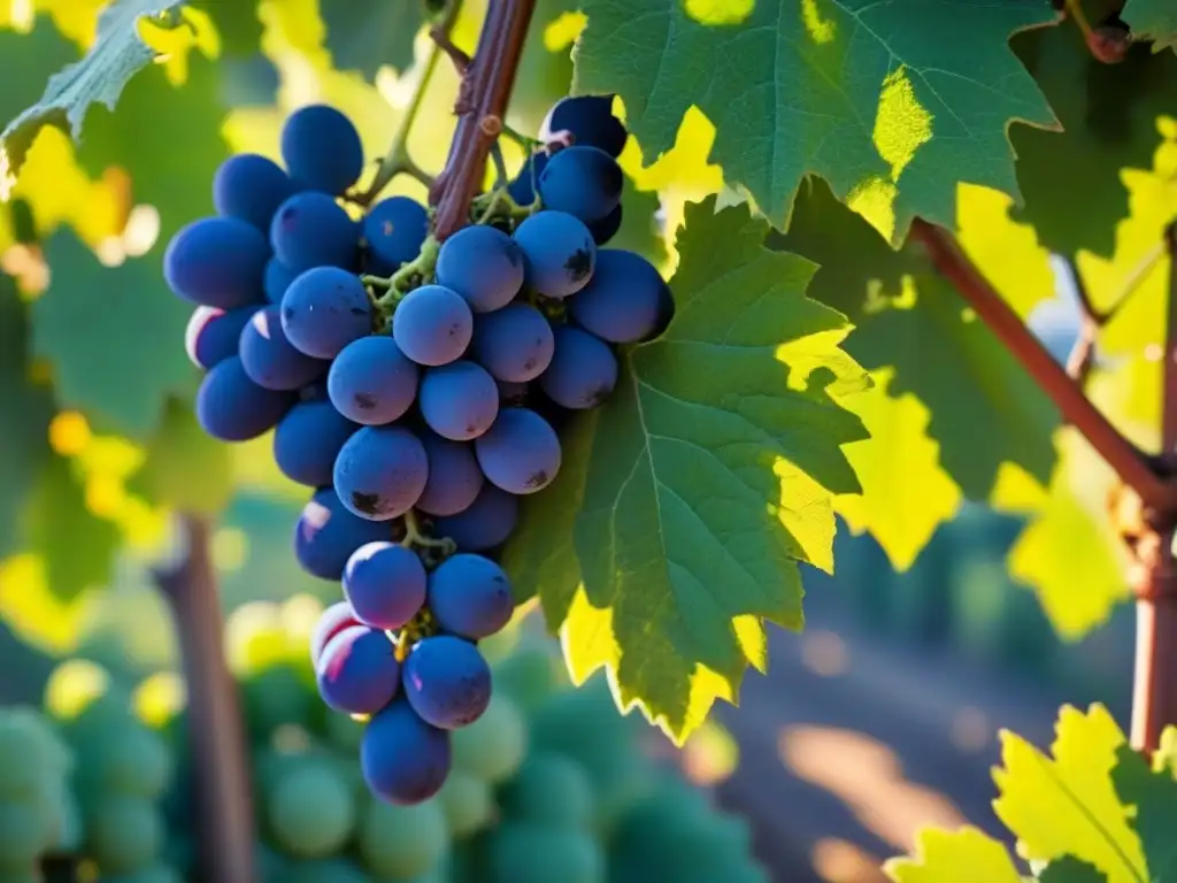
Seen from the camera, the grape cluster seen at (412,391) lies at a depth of 33.5 centimetres.
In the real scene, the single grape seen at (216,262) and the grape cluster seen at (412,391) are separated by 5.9 centimetres, point to point.
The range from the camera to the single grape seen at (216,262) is 36.7 centimetres.
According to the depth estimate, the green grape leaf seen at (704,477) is 34.3 centimetres from the camera.
